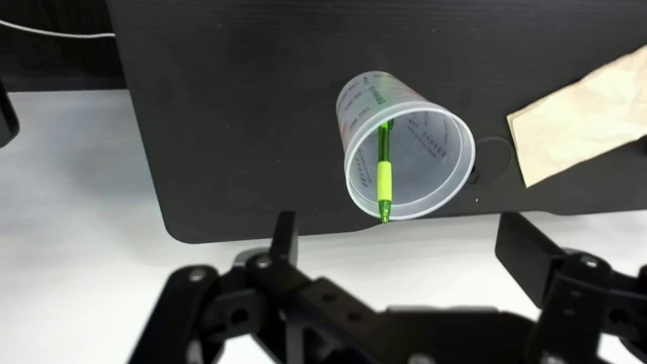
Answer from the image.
Give me the depth of the bright green pen @ [383, 179]. Answer in cm. Number only.
=> 27.8
Is the black table @ [242, 126] more in the foreground than the spot at pixel [243, 27]? Reply YES or NO.
=> NO
Find out if the spot at pixel [501, 90] is farther than 20 centimetres from the camera
Reply YES or NO.
=> YES
From this vantage point, how far off is the spot at pixel [134, 173]? Answer in cm. Number only.
=> 67.2
Quick one: depth of the spot at pixel [108, 169]? Answer in cm. Number only.
=> 67.6
Tell me which of the spot at pixel [551, 66] and the spot at pixel [331, 330] is more distant from the lens.
=> spot at pixel [551, 66]
How far into the scene is the spot at pixel [87, 260], counting from the camera? Answer in cm. Number only.
=> 53.6
